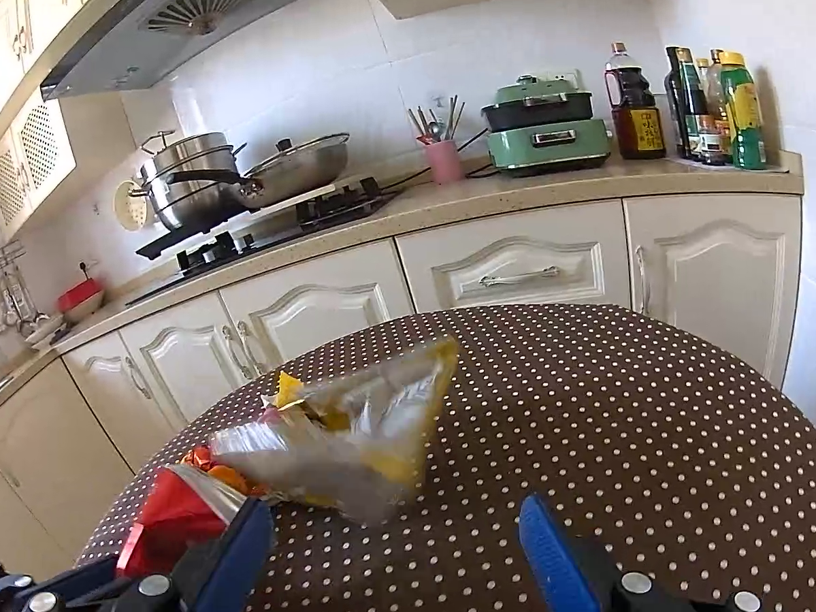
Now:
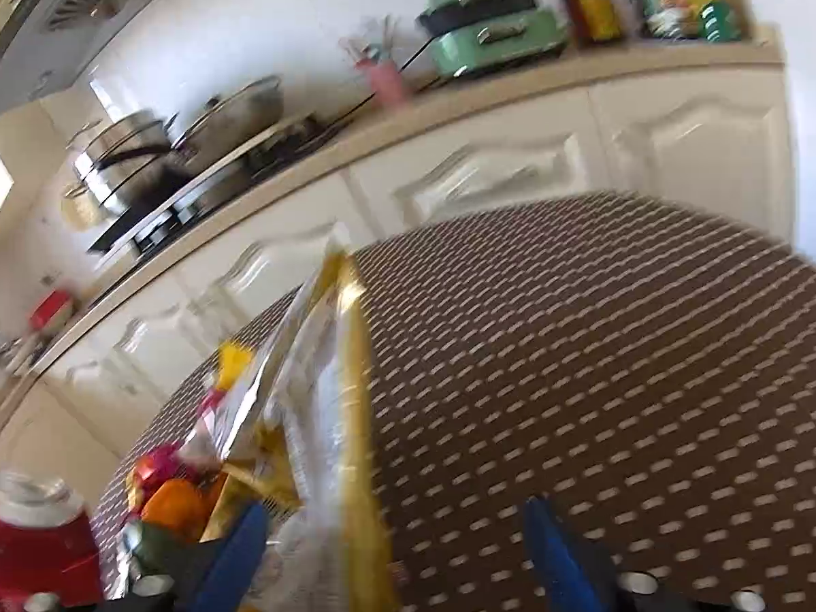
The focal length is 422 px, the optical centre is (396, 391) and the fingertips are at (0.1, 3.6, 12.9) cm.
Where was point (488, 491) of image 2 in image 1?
[486, 512]
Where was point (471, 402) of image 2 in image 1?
[478, 451]
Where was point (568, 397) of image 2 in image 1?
[557, 455]
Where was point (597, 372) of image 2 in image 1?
[584, 440]
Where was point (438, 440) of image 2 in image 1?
[450, 474]
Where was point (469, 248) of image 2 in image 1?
[497, 329]
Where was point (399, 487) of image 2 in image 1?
[416, 503]
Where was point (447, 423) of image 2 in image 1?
[457, 463]
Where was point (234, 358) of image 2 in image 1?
[289, 386]
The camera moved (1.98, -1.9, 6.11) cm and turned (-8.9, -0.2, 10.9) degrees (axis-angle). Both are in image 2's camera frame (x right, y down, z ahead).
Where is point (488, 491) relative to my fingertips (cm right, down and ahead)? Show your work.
Same point in image 1: (486, 512)
Lens distortion: small
Corrected for the turn = (486, 512) rotated by (8.9, 0.2, -10.9) degrees = (500, 425)
Disparity in y = 425 - 491 = -66 px
Pixels from centre = 425 - 391 = 34 px
Depth = (focal length * move down - pixels from centre * move ahead) / disparity = (422 * (-1.9) - 34 * 6.11) / (-66) = (-801.8 - 207.74) / (-66) = -1009.54 / (-66) = 15.3 cm
Right of the camera ≈ 3.5 cm
Down from the camera ≈ 3.8 cm
From the fingertips = (right, down, depth) - fingertips = (3.5, 3.8, 15.3) - (0.1, 3.6, 12.9) = (3.4, 0.2, 2.4) cm
If I closed now, would that point be between the fingertips? no
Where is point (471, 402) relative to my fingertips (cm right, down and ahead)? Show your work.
Same point in image 1: (478, 451)
Lens distortion: small
Corrected for the turn = (478, 451) rotated by (8.9, 0.2, -10.9) degrees = (483, 369)
Disparity in y = 369 - 402 = -33 px
Pixels from centre = 369 - 391 = -22 px
Depth = (focal length * move down - pixels from centre * move ahead) / disparity = (422 * (-1.9) - (-22) * 6.11) / (-33) = (-801.8 - (-134.42)) / (-33) = -667.38 / (-33) = 20.2 cm
Right of the camera = (x - centre x) * depth / focal length = (471 - 396) * 20.2 / 422 = 3.6 cm
Down from the camera = (y - centre y) * depth / focal length = (402 - 391) * 20.2 / 422 = 0.5 cm
From the fingertips = (right, down, depth) - fingertips = (3.6, 0.5, 20.2) - (0.1, 3.6, 12.9) = (3.5, -3.1, 7.3) cm
If I closed now, would that point be between the fingertips? no
